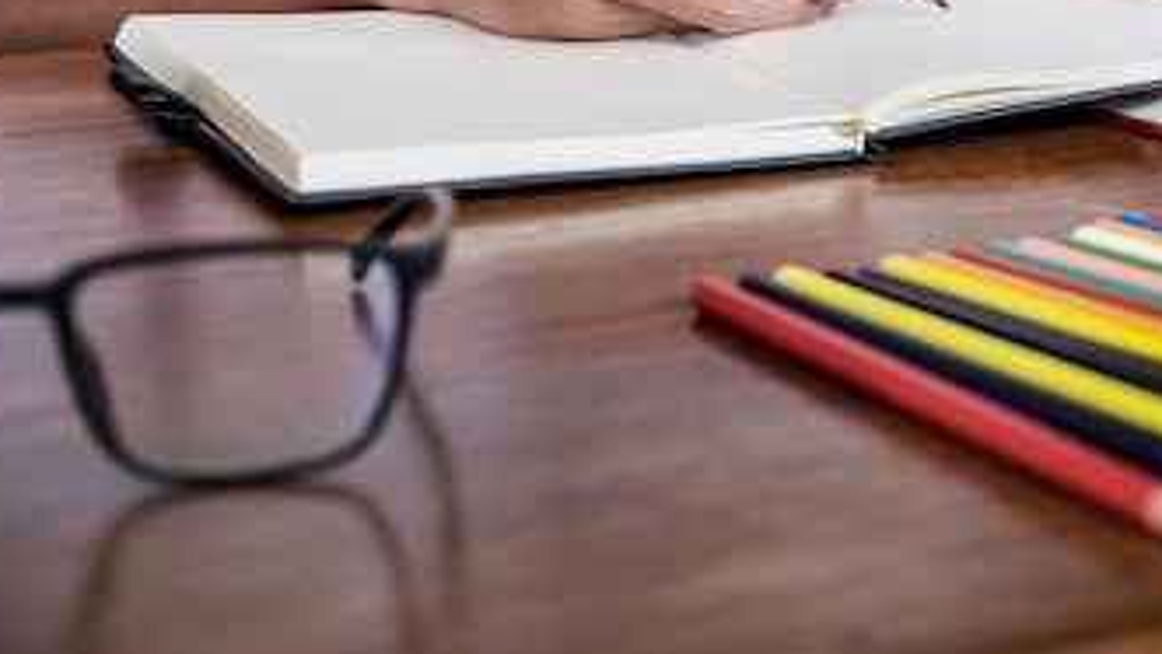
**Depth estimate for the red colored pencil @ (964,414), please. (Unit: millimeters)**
727 millimeters.

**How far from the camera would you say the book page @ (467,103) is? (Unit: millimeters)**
965 millimeters.

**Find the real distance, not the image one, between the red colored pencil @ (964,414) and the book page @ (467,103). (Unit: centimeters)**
27.8 centimeters.

